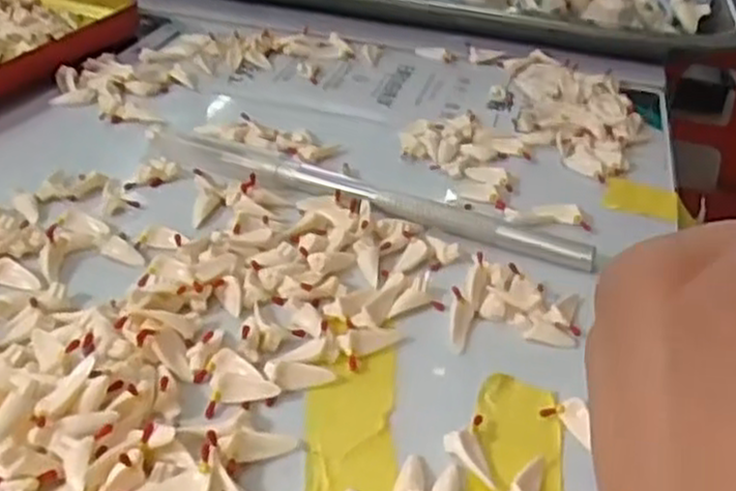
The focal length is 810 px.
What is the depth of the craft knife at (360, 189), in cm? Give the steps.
Edges: (154, 136), (599, 262)
Physical span across the line of sight ≈ 14.6 cm
Span in the image = √((599 − 154)² + (262 − 136)²) = 462 px
Depth = focal length × physical span ÷ span in the image = 810 × 14.6 ÷ 462 = 25.6 cm
